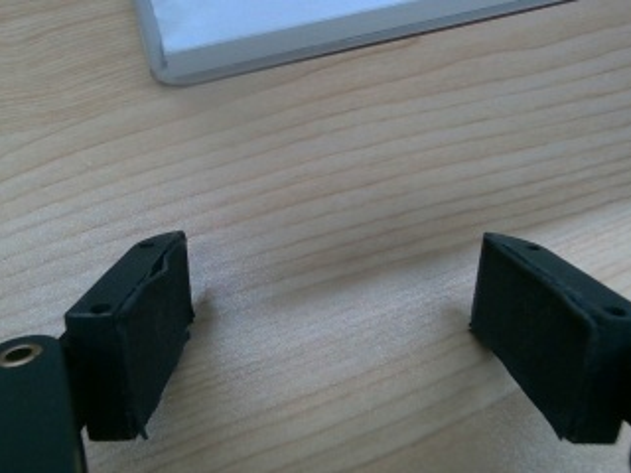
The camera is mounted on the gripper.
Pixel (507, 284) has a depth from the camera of 3.2 inches.
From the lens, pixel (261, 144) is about 5.2 inches away.
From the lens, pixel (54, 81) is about 5.6 inches away.
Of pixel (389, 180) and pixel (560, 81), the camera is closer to pixel (389, 180).
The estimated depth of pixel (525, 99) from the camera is 5.8 inches.
